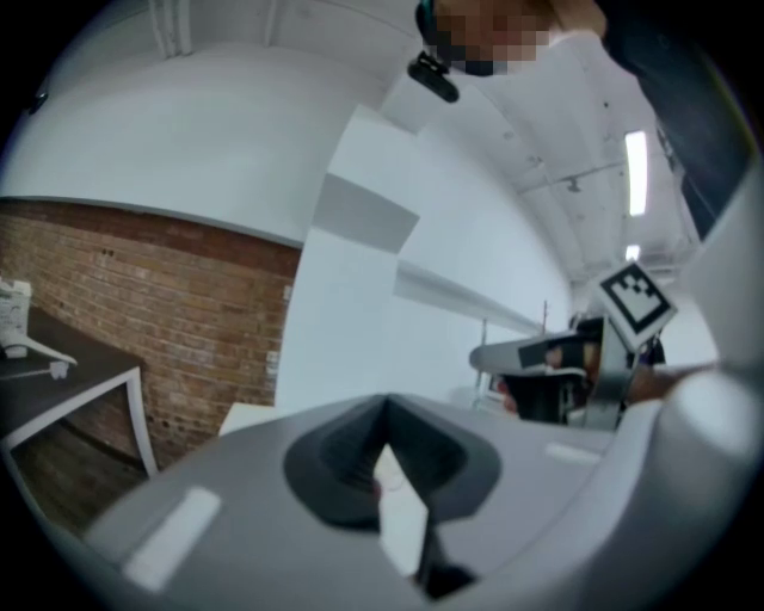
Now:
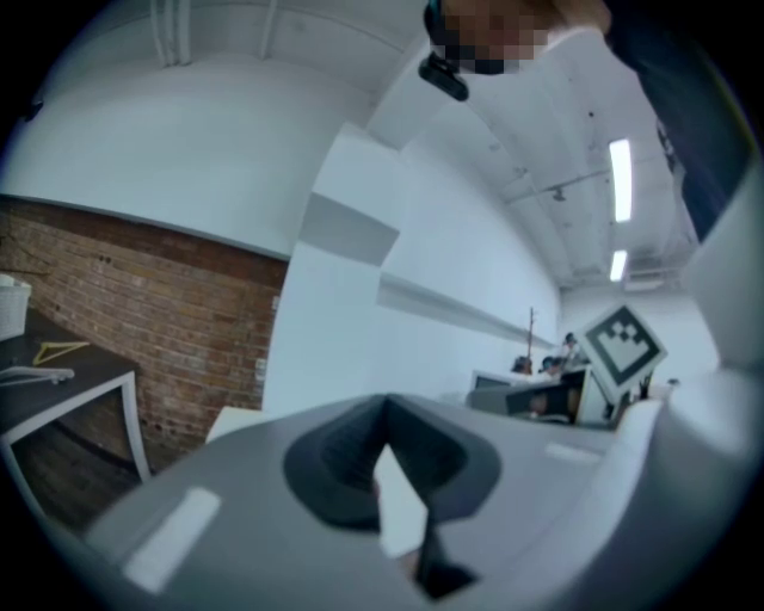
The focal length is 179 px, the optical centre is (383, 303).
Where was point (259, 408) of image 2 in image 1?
[271, 404]
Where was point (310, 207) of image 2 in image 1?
[325, 189]
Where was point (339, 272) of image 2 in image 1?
[355, 260]
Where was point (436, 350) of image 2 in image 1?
[451, 342]
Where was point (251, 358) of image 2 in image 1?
[262, 351]
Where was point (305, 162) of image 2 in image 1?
[316, 146]
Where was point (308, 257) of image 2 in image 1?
[322, 243]
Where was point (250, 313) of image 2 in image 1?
[260, 303]
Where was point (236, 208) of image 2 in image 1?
[245, 193]
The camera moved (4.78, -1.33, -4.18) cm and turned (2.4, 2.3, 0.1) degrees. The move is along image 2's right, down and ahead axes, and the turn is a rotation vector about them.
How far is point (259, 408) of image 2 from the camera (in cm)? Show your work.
Match in image 1: (271, 404)
Lens distortion: too large to triangulate
Estimated depth ≈ 69.0 cm
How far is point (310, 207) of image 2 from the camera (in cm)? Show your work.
Match in image 1: (325, 189)
Lens distortion: too large to triangulate
Estimated depth ≈ 59.9 cm
